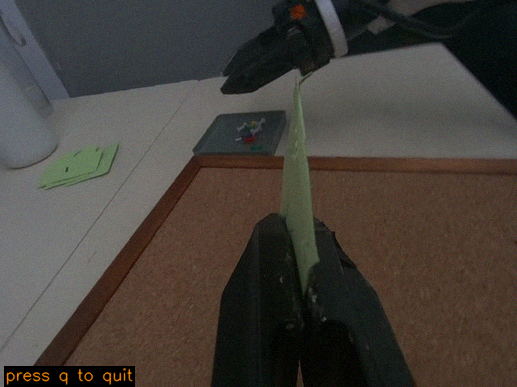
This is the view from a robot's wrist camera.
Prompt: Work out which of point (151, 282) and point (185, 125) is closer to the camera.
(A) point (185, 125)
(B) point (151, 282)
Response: (B)

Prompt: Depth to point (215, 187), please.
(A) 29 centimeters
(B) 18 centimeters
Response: (A)

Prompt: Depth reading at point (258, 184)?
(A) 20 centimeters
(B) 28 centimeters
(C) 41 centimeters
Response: (B)

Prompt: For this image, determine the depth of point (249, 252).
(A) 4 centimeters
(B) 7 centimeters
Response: (B)

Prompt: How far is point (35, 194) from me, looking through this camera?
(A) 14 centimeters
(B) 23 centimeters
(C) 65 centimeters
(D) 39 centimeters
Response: (D)

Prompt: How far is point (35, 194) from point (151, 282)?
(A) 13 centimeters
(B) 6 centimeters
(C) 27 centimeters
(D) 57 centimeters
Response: (C)

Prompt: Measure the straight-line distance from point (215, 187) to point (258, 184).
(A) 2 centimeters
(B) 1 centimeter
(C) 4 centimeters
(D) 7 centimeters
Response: (C)

